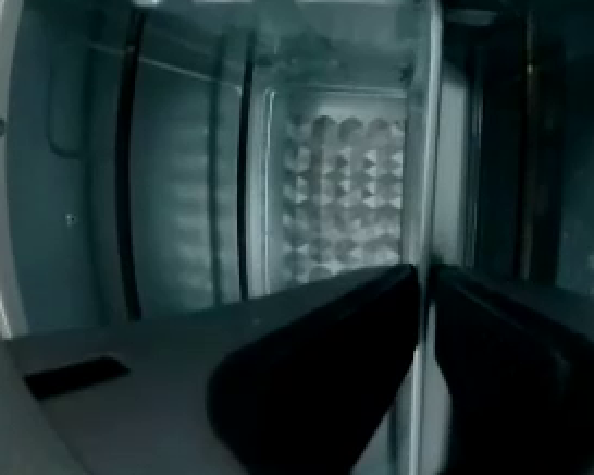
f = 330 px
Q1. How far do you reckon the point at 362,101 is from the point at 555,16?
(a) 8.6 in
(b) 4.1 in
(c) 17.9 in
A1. a

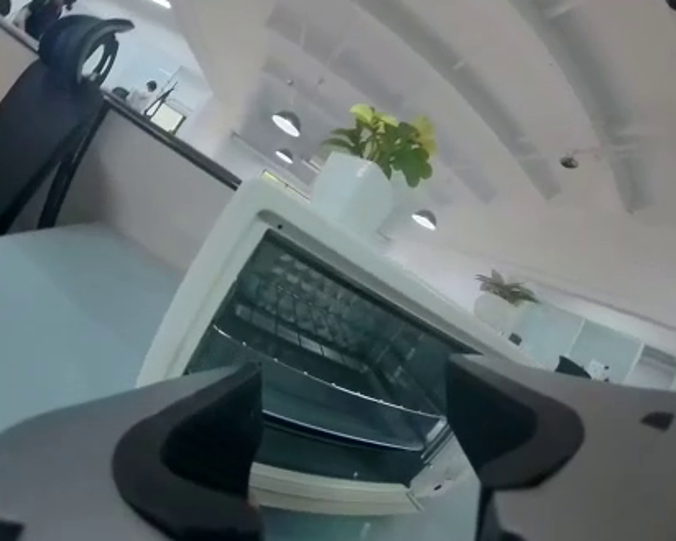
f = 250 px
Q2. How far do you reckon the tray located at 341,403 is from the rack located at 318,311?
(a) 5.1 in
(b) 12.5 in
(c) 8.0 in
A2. c

